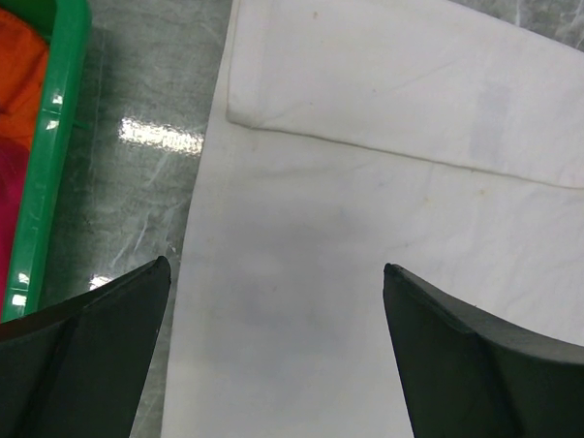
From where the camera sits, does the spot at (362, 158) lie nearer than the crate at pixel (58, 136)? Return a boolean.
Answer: False
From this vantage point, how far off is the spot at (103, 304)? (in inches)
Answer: ~3.9 in.
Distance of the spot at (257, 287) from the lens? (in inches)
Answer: ~10.3 in.
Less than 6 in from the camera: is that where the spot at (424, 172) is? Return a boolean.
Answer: False
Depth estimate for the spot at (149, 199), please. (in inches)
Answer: ~9.4 in.
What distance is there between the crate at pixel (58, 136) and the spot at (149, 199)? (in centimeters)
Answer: ~7.6 cm.
